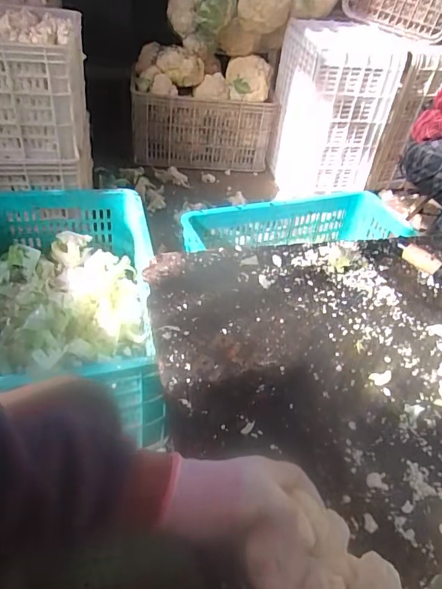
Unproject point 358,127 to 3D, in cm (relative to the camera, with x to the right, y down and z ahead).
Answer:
(45.6, -55.4, 151.0)

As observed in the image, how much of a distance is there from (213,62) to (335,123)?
51.2cm

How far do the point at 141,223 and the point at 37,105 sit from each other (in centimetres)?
34.0

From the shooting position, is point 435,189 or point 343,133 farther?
point 343,133

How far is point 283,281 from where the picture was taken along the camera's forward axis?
2.387 feet

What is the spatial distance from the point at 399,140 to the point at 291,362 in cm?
133.7

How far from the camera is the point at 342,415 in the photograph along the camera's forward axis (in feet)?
1.801

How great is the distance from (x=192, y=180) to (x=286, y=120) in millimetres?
396

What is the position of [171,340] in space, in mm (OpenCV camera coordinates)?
(-67, 61, 617)

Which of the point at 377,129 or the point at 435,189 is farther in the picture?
the point at 377,129

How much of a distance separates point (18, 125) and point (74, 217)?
0.241 metres

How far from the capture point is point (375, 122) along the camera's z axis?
1.511 meters

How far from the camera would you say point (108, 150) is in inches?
77.59

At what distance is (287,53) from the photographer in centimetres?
151.9

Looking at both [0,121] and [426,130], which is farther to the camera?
[426,130]

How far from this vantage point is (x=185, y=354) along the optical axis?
1.969ft

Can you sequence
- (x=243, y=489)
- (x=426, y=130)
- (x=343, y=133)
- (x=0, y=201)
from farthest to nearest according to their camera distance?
(x=343, y=133)
(x=426, y=130)
(x=0, y=201)
(x=243, y=489)

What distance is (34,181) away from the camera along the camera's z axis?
1130mm

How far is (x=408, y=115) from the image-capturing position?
1566 millimetres

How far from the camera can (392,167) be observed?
68.71 inches

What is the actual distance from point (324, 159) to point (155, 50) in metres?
0.699

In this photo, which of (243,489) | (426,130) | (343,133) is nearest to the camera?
(243,489)

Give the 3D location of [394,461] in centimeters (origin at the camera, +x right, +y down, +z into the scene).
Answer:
(19.4, 18.6, 50.7)
